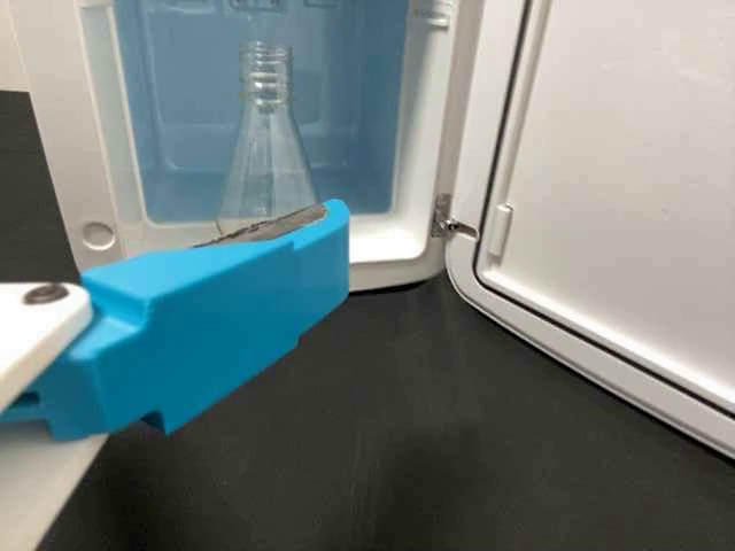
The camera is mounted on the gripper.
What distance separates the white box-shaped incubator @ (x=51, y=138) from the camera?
It's about 27.2 centimetres away.
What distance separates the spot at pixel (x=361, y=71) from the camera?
It's about 47.3 centimetres away.
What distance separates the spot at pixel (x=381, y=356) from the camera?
It's about 30.3 centimetres away.
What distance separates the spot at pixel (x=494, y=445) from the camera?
It's about 24.6 centimetres away.
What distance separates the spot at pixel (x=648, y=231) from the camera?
It's about 25.2 centimetres away.
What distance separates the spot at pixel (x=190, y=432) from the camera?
It's about 24.0 centimetres away.
